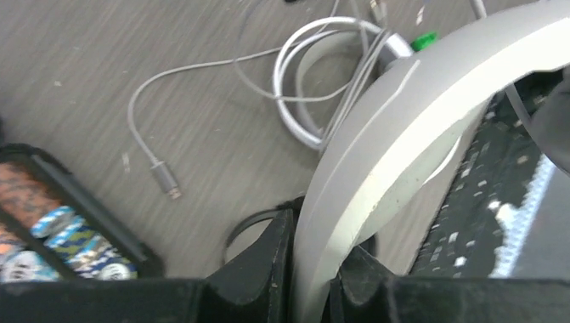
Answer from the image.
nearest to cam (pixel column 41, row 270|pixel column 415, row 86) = pixel column 415, row 86
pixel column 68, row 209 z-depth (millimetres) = 386
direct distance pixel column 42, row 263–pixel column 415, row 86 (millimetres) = 415
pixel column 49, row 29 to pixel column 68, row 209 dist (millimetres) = 233
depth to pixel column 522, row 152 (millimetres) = 505
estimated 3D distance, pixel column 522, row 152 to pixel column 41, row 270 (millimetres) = 610
